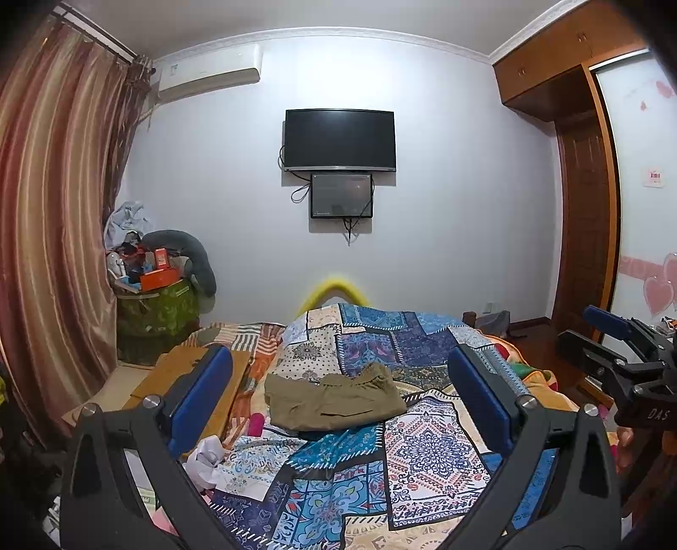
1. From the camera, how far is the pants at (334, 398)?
Its depth is about 56.0 centimetres.
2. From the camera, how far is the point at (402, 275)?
Its depth is about 180.1 centimetres.
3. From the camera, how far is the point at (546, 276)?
Its depth is about 193.4 centimetres.
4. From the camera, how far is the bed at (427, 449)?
Its depth is about 36.4 centimetres.
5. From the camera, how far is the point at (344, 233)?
Its depth is about 171.2 centimetres.
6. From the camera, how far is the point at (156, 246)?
Its depth is about 138.4 centimetres.
